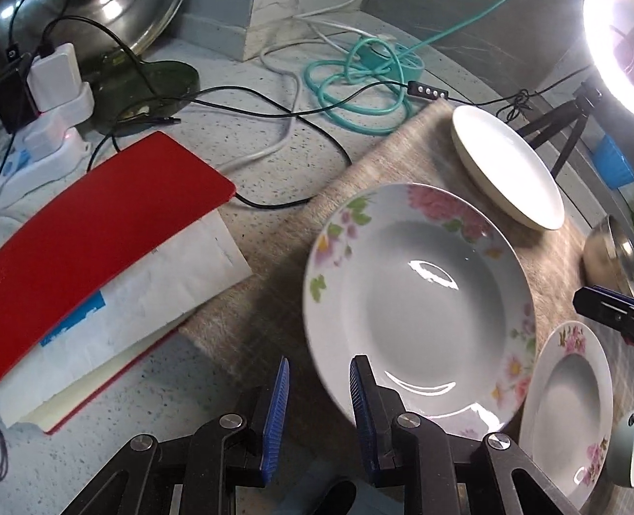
Who's farther from the camera here, point <497, 287> or point <263, 156>? point <263, 156>
Compare point <573, 288> with point <116, 121>: which one is closer to the camera? point <116, 121>
Compare the depth of point <220, 208> and point <236, 57>. Which is farther? point <236, 57>
Give me the range from the camera to point <95, 266>. 11.3 centimeters
distance point <220, 208> and point <116, 121> 15.8 centimeters
Based on this photo, what's the distance between point <263, 156> and point <236, 57>? 20.3 centimeters
